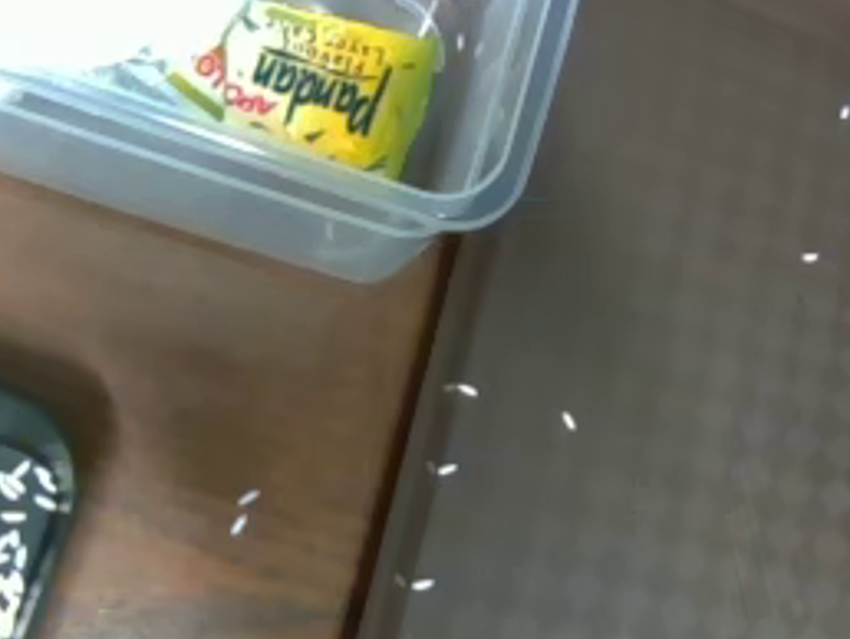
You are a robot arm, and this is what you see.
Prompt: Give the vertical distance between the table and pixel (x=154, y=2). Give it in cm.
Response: ~3.3 centimetres

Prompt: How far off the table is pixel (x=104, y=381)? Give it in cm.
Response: ~0.0 centimetres

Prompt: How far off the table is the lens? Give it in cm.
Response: ~33.5 centimetres

